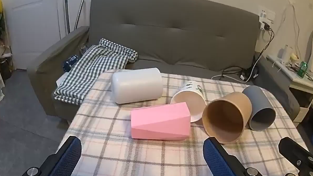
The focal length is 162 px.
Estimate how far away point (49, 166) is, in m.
0.070
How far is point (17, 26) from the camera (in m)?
1.178
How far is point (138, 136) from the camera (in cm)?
25.9
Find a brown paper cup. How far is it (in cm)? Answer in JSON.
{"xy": [227, 120], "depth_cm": 32.5}
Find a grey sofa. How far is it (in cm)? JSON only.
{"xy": [168, 30], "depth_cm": 93.8}
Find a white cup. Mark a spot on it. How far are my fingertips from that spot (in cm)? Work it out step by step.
Where the fingertips would meet: at (141, 136), depth: about 13.1 cm
White cup: at (137, 85), depth: about 32.6 cm
Forward = object depth - fingertip depth = 32.6 - 13.1 = 19.5 cm
Right of the fingertips: about -0.8 cm
Down from the fingertips: about -5.1 cm
Straight-line distance = sqrt(forward^2 + right^2 + down^2) = sqrt(19.5^2 + (-0.8)^2 + (-5.1)^2) = 20.2 cm
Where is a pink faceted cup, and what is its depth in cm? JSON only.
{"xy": [160, 122], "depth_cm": 24.9}
